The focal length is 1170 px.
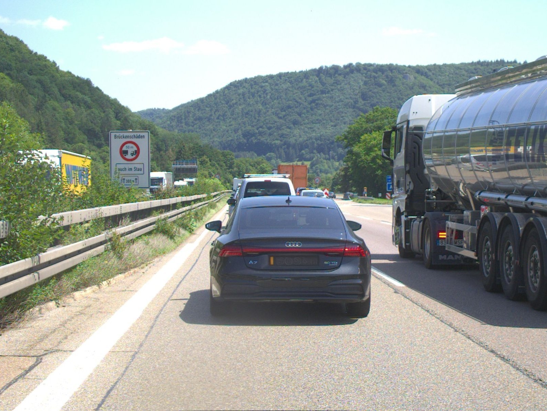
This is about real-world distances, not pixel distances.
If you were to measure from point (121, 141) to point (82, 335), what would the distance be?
29119 mm

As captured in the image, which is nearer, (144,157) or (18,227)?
(18,227)

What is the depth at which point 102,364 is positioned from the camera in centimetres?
1021

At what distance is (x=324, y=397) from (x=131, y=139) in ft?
108

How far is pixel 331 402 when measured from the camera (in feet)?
28.2

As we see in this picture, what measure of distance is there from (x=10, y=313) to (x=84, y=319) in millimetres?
1760

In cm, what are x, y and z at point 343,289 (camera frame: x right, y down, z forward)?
(74, 88, 1244)

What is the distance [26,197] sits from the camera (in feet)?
40.6

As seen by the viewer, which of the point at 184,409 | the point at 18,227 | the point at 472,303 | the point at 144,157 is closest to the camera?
the point at 184,409

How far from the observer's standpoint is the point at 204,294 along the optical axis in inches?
663

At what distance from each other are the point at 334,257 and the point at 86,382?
12.9ft

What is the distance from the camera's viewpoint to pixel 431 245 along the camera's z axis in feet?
75.8

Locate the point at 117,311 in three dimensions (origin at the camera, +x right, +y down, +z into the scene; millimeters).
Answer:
(-1937, 1308, 14552)

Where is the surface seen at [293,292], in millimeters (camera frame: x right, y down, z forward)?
(209, 917, 12478)

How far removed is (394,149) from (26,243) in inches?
586

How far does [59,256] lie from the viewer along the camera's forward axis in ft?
46.3

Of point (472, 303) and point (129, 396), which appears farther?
point (472, 303)

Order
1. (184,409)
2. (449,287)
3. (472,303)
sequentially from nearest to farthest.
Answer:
(184,409)
(472,303)
(449,287)

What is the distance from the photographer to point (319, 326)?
42.9ft

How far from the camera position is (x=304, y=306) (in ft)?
40.8

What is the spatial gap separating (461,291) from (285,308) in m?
5.71

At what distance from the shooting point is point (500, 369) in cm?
1007

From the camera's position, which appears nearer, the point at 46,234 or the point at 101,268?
the point at 46,234
